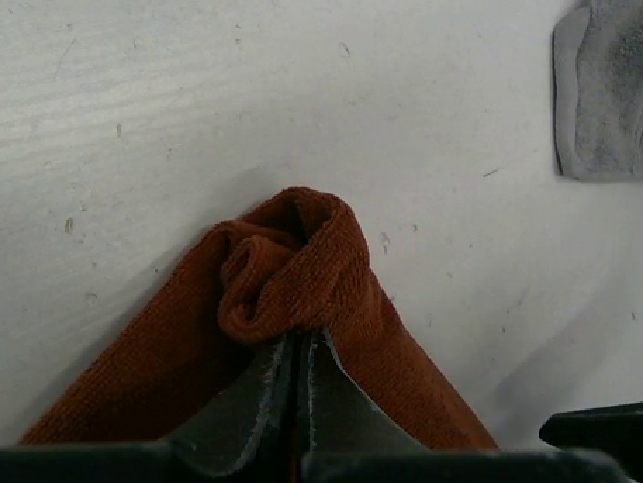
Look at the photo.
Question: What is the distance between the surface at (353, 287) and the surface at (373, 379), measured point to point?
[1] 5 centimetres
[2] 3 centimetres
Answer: [2] 3 centimetres

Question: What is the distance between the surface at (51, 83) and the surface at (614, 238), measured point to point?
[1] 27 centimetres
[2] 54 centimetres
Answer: [1] 27 centimetres

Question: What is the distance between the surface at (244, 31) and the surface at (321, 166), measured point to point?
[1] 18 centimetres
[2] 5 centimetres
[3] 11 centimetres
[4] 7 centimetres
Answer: [2] 5 centimetres

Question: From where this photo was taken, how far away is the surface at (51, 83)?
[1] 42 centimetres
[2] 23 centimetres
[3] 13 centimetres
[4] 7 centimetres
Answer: [3] 13 centimetres

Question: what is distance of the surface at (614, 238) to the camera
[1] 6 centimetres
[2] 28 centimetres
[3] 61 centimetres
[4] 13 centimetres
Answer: [2] 28 centimetres

